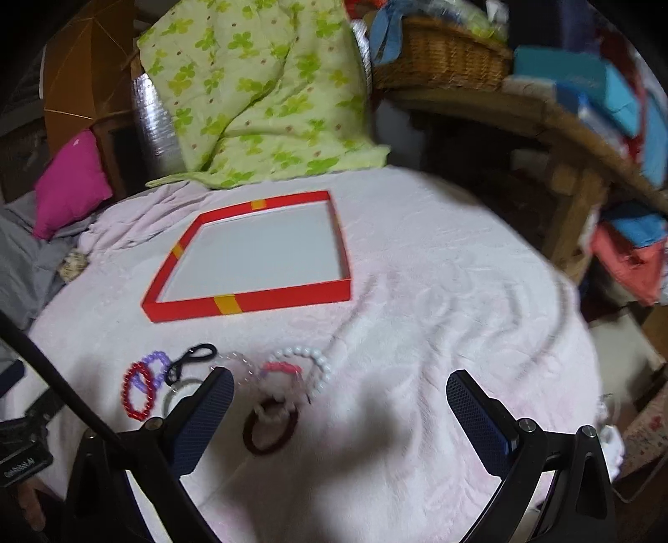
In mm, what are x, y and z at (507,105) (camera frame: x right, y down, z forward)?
(271, -304, 260)

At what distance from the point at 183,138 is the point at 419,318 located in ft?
3.372

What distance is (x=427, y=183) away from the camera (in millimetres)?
557

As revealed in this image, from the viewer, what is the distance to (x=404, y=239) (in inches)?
14.52

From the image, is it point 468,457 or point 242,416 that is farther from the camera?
point 242,416

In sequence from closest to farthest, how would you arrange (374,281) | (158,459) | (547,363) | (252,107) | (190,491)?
(158,459)
(190,491)
(547,363)
(374,281)
(252,107)

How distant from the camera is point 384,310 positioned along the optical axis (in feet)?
0.883

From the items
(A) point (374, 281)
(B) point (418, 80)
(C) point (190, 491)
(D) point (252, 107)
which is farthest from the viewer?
(D) point (252, 107)

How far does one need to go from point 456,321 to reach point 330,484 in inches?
7.81

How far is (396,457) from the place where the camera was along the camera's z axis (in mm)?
164

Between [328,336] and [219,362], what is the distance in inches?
4.43

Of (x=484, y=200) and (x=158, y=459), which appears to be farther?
(x=484, y=200)

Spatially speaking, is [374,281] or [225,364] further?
[374,281]

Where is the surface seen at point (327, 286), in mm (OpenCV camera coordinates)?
(-11, -9, 266)

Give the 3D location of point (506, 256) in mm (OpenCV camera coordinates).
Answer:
(260, -59, 333)

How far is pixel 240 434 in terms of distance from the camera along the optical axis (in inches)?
7.03

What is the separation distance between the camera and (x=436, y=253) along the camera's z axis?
1.117ft

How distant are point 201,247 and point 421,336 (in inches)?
14.54

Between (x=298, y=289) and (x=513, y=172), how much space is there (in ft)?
2.478

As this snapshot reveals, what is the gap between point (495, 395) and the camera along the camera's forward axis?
189mm

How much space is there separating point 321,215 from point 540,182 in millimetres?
619

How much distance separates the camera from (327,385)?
209mm

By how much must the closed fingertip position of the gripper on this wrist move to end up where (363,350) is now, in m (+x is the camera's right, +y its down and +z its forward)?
(0.022, 0.015, 0.103)

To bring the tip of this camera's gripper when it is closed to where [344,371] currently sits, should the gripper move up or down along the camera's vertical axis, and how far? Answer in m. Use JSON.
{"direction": "down", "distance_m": 0.031}

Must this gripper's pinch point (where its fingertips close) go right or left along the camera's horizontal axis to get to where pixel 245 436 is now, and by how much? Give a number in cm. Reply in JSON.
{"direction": "left", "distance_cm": 7.7}

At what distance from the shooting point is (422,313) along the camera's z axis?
26.4cm

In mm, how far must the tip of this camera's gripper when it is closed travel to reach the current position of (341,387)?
88
